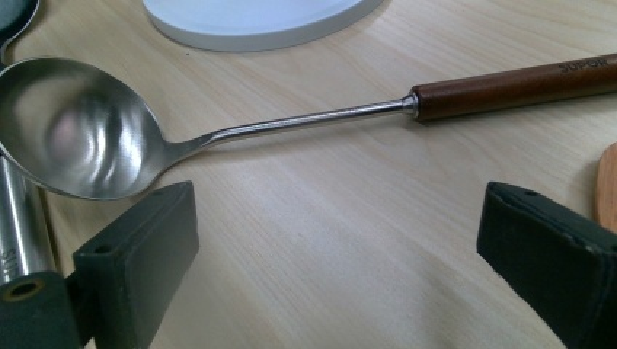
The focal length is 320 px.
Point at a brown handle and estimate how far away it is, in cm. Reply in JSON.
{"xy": [579, 77], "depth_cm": 14.7}
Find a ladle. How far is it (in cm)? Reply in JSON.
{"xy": [82, 140], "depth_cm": 14.1}
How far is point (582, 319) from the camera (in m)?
0.064
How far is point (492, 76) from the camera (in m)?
0.150
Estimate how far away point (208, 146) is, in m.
0.160
